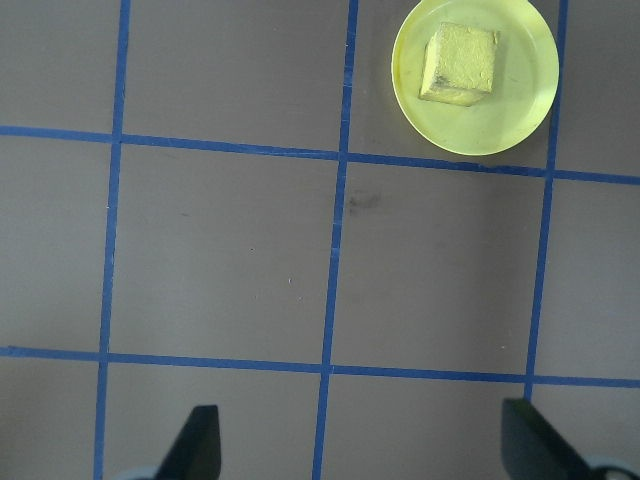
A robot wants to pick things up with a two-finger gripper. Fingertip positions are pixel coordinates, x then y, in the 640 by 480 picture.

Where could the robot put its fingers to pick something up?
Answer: [[415, 75], [497, 52]]

